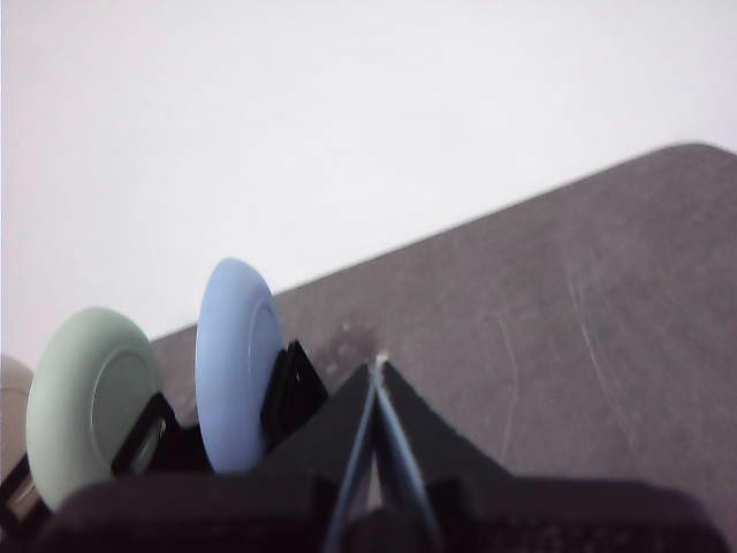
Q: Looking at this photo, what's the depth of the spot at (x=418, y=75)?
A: around 69.7 cm
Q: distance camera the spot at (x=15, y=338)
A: around 89.6 cm
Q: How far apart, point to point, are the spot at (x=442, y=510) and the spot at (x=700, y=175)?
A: around 71.7 cm
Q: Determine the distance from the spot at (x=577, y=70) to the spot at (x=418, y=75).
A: around 21.0 cm
